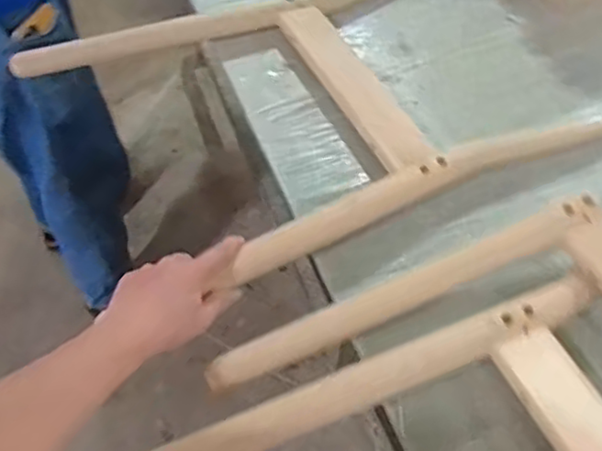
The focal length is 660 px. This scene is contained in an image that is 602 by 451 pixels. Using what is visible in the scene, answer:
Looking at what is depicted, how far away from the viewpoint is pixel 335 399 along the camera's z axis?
0.586m

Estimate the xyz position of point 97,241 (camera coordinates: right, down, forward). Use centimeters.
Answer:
(-39.9, 2.6, 137.6)

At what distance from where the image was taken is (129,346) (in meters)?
0.558

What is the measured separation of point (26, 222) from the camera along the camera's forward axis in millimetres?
1616

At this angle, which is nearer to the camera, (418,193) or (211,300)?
(211,300)

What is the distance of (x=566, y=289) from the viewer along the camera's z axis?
0.652 metres

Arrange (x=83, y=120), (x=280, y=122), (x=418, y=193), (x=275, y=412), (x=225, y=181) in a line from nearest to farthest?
(x=275, y=412) → (x=418, y=193) → (x=280, y=122) → (x=83, y=120) → (x=225, y=181)

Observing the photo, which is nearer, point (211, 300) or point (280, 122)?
point (211, 300)

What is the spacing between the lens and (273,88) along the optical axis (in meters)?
0.852

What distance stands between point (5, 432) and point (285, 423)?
212 mm

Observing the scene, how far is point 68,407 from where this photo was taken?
1.594 ft

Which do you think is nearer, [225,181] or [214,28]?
[214,28]

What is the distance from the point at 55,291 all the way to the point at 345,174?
1.115 m

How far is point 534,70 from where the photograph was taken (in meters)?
0.884

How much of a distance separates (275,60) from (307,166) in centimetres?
20.3

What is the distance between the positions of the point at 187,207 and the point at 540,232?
1170 mm

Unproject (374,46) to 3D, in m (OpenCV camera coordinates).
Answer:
(0.105, -0.255, 0.916)

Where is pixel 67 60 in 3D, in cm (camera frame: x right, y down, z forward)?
(-29.8, -21.5, 86.5)

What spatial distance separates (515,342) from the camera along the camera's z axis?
62.1 centimetres

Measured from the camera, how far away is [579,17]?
0.952 m

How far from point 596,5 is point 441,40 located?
0.274 metres

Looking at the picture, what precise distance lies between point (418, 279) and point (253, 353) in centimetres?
17.2

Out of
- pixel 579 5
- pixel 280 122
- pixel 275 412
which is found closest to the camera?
pixel 275 412
